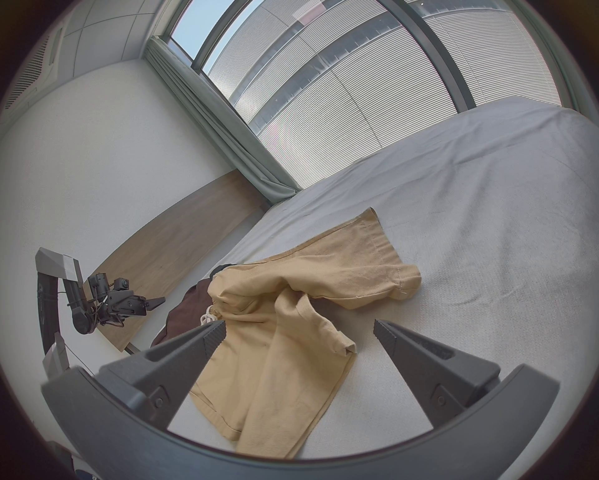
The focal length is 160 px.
what depth is the spot at pixel x=387, y=109 at
Tell me briefly.
Approximately 744 mm.
Verify: the spot at pixel x=437, y=261 has smaller depth from the camera than the spot at pixel x=296, y=200. Yes or no?
Yes
At what distance from the camera does the spot at pixel x=251, y=346 appear? Tell me briefly.
207 mm, roughly.
depth from camera for the spot at pixel x=304, y=125
Tell me briefly.
1002 mm from the camera.
Does the spot at pixel x=286, y=351 fall at a range of less than 330 mm from the camera? Yes or no?
Yes
how far away is the spot at pixel x=241, y=236 from the camera in this shot
Tell me briefly.
Estimated at 1169 mm.
